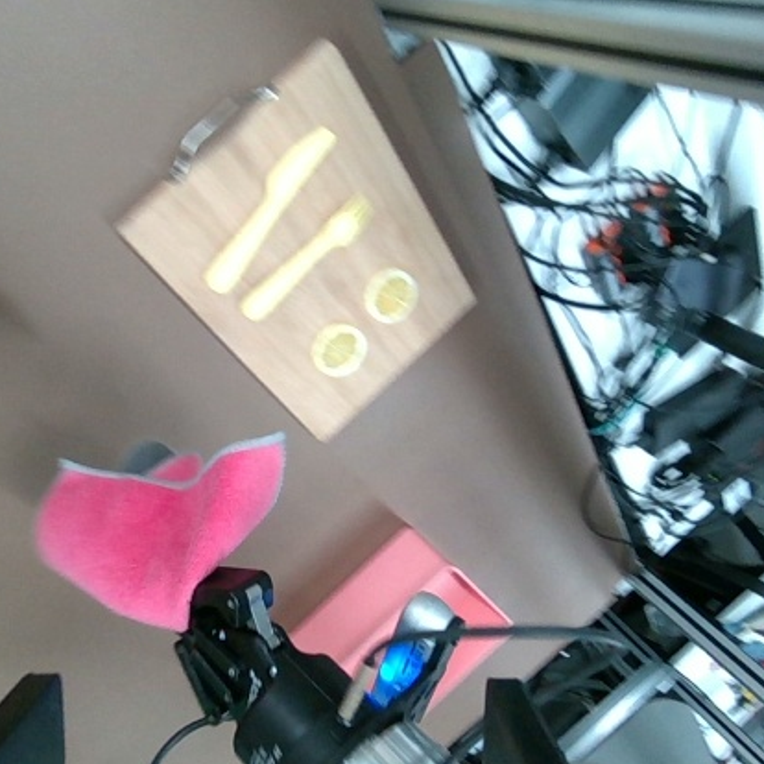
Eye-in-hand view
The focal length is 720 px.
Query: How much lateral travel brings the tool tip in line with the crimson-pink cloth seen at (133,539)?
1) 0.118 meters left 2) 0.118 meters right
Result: 1)
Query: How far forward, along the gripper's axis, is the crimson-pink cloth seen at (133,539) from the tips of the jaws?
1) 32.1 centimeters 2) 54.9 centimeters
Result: 1)
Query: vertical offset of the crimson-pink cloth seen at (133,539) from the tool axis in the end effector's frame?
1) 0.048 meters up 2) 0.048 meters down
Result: 2)
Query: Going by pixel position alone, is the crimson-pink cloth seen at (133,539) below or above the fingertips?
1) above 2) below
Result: 1)
